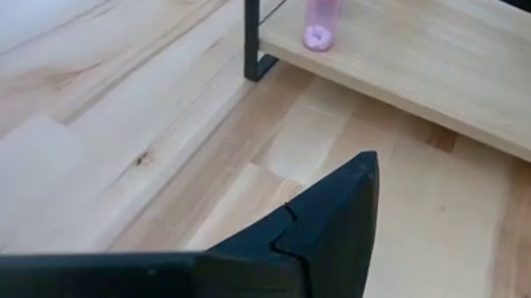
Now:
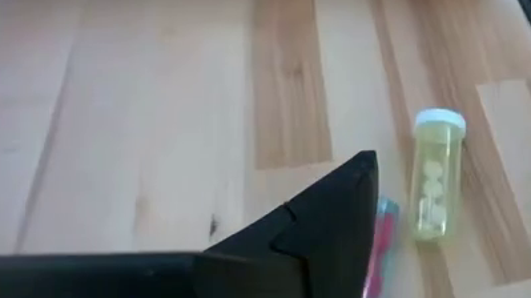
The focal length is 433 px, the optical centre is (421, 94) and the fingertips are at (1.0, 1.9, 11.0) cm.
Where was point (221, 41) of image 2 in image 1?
[472, 237]
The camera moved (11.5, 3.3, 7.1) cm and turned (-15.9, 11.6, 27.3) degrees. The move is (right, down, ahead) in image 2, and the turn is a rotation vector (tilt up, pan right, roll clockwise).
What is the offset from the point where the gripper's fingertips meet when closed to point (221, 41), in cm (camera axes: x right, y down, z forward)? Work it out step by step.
Match in image 1: (472, 237)
Lens distortion: small
Without the rotation = (472, 237) rotated by (15.9, -11.6, -27.3) degrees = (416, 98)
Parallax in x = 416 - 221 = 195 px
Pixels from centre = 416 - 421 = -5 px
Depth = (focal length × move right - pixels from centre × move ahead) / parallax = (433 × 11.5 - (-5) × 7.1) / 195 = (4979.5 - (-35.5)) / 195 = 5015 / 195 = 25.7 cm
Right of the camera = (x - centre x) × depth / focal length = (221 - 421) × 25.7 / 433 = -11.9 cm
Down from the camera = (y - centre y) × depth / focal length = (41 - 94) × 25.7 / 433 = -3.1 cm
From the fingertips = (right, down, depth) - fingertips = (-11.9, -3.1, 25.7) - (1.0, 1.9, 11.0) = (-12.9, -5.0, 14.7) cm
Between the fingers? no
